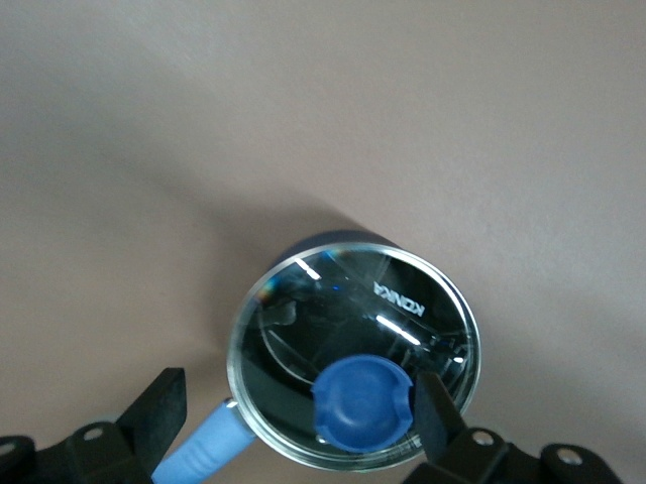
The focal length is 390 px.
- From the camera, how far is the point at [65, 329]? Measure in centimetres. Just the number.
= 34.1
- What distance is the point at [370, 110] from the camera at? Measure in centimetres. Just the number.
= 31.1
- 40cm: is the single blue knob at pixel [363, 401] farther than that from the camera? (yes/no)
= no
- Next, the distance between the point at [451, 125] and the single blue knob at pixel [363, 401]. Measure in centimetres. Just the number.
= 22.3
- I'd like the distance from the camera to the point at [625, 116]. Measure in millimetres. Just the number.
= 318
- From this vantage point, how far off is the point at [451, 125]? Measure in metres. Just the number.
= 0.315
